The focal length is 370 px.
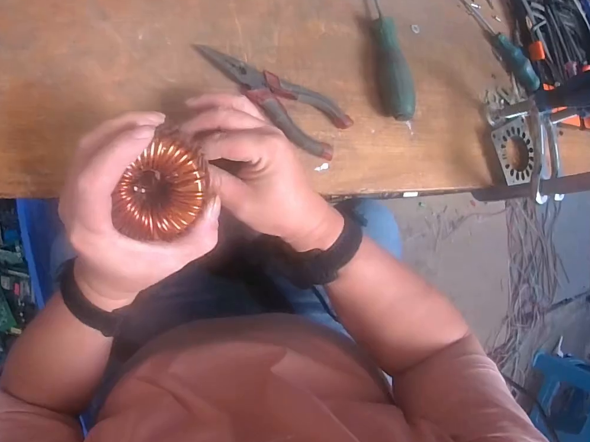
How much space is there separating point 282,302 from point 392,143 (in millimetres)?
251

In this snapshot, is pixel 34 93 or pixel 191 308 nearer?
pixel 34 93

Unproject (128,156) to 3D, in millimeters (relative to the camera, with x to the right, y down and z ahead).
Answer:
(-77, -29, 154)

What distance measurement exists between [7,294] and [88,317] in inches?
26.87

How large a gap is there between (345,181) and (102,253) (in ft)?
0.771

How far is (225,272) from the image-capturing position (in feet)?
1.636

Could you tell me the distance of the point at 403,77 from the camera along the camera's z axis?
32.8cm

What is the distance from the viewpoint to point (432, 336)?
12.18 inches

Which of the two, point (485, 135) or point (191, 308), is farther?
point (191, 308)

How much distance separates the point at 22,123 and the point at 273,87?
0.242m

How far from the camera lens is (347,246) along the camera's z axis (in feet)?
0.990

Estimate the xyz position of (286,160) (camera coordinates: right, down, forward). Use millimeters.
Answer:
(-6, -43, 256)

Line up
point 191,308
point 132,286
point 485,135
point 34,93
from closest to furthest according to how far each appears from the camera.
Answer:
point 132,286 < point 34,93 < point 485,135 < point 191,308

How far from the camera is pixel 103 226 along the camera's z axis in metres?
0.164

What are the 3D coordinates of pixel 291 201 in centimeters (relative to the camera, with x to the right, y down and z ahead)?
(-0.3, -1.4, 26.6)

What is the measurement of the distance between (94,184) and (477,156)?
0.391 m

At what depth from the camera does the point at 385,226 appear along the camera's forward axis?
598mm

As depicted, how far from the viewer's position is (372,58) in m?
0.348

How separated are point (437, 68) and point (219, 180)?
0.946 feet

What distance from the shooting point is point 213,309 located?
46.1cm

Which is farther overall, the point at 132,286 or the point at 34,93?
the point at 34,93

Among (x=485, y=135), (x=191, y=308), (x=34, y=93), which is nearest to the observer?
(x=34, y=93)

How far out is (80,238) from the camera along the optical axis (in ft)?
0.531
